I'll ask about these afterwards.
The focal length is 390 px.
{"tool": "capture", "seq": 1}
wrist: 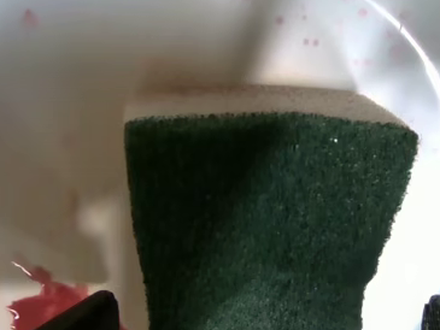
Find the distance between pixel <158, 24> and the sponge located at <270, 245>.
5.4 cm
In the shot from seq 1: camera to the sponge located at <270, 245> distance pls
7.7 cm
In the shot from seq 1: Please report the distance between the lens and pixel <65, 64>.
9.0 cm
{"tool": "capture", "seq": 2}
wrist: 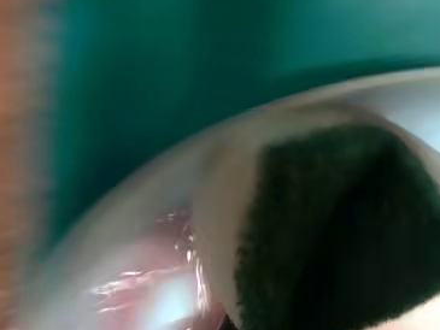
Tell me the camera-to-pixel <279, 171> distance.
7.2 cm
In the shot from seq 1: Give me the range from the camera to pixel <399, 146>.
6.9 cm
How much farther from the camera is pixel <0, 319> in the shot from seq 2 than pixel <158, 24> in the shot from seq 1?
2.8 cm
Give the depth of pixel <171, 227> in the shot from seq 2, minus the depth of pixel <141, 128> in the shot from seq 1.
2.6 cm
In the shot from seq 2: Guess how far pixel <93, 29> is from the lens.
8.3 cm
